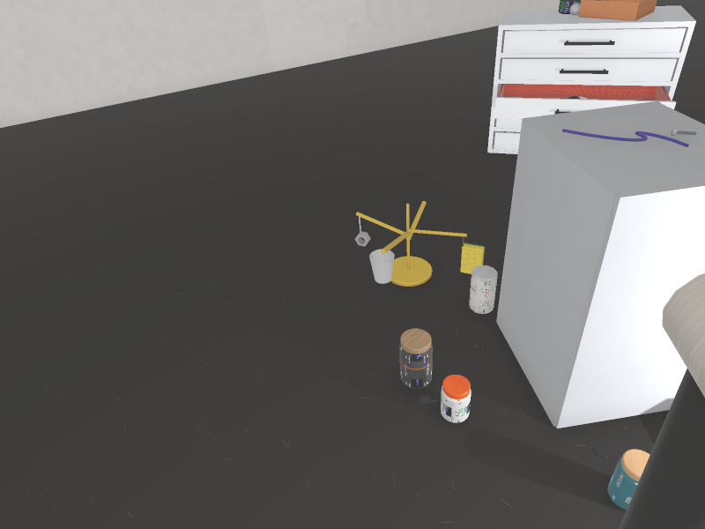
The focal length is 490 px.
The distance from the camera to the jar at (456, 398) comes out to 1.00 m.
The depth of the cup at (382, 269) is 1.28 m.
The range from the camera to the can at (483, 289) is 1.27 m.
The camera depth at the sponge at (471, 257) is 1.36 m.
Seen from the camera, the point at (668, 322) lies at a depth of 0.34 m.
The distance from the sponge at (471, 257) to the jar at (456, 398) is 0.48 m.
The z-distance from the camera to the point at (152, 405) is 1.16 m.
